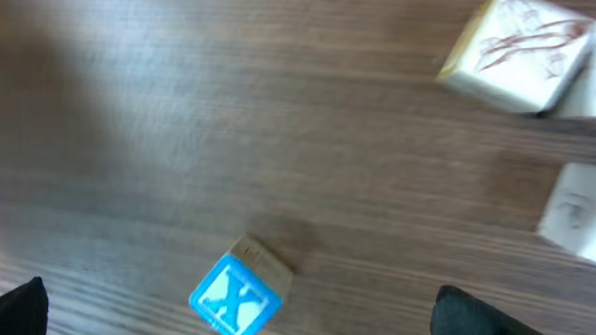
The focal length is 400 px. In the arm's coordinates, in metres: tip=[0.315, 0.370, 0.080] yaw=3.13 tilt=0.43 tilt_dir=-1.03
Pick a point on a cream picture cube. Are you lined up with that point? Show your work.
Cream picture cube: at (590, 219)
Going straight down, the gripper lands at: (287, 222)
Error right in the image ≈ 0.103 m
Error up in the image ≈ 0.013 m
Image right, in the arm's axes = (cos(yaw), sin(yaw)) = (cos(3.13), sin(3.13)) = (-1.000, 0.012)
Image up, in the arm's axes = (-sin(yaw), cos(yaw)) = (-0.012, -1.000)
Move = error right × image right + error up × image up = 0.103 × (-1.000, 0.012) + 0.013 × (-0.012, -1.000) = (-0.103, -0.012) m
New position = tip + move = (0.315, 0.370) + (-0.103, -0.012) = (0.212, 0.358) m
Length of the move = √((-0.103)² + (-0.012)²) = 0.104 m
Lined up (within 0.02 m)? 0.104 ≥ 0.02, so no
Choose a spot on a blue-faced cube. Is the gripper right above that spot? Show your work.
Blue-faced cube: at (237, 299)
Going straight down, the gripper lands at: (287, 222)
Error right in the image ≈ -0.015 m
Error up in the image ≈ -0.026 m
Image right, in the arm's axes = (cos(yaw), sin(yaw)) = (cos(3.13), sin(3.13)) = (-1.000, 0.012)
Image up, in the arm's axes = (-sin(yaw), cos(yaw)) = (-0.012, -1.000)
Move = error right × image right + error up × image up = -0.015 × (-1.000, 0.012) + (-0.026) × (-0.012, -1.000) = (0.015, 0.026) m
New position = tip + move = (0.315, 0.370) + (0.015, 0.026) = (0.330, 0.396) m
Length of the move = √(0.015² + 0.026²) = 0.030 m
Lined up (within 0.02 m)? 0.030 ≥ 0.02, so no
